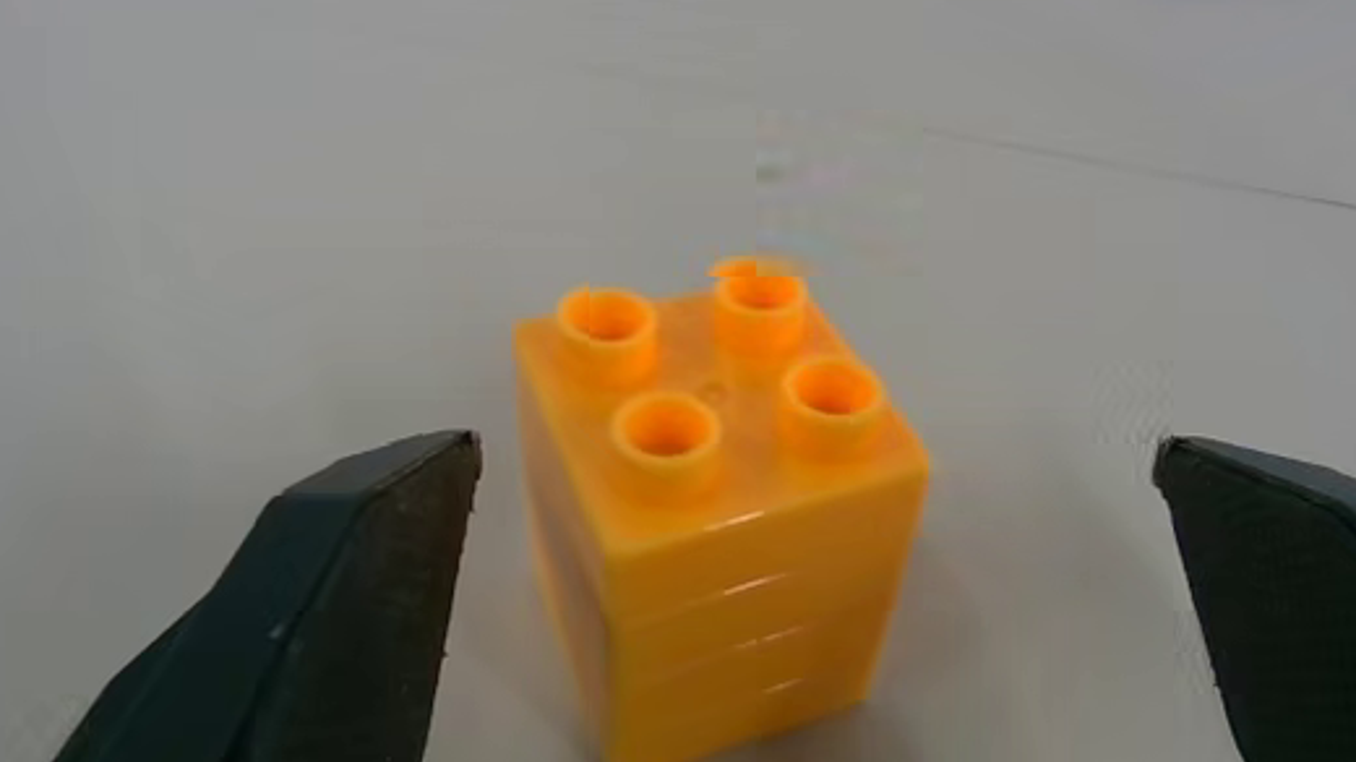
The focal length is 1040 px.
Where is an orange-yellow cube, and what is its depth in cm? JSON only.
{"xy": [718, 528], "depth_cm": 9.1}
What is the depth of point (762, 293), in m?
0.110
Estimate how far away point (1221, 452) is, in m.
0.094
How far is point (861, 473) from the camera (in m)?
0.095
